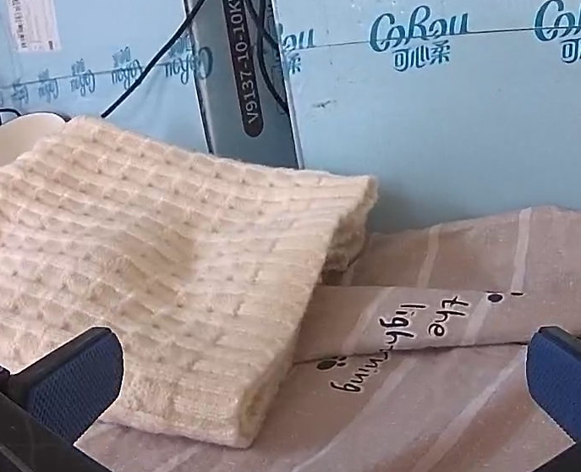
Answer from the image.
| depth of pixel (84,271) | 29cm |
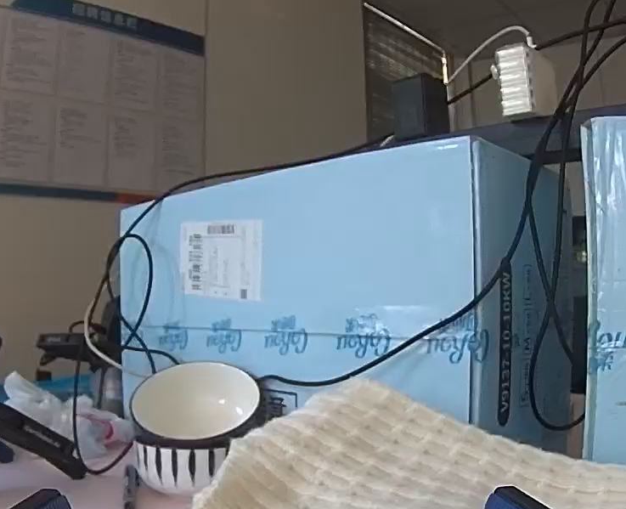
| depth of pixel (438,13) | 370cm |
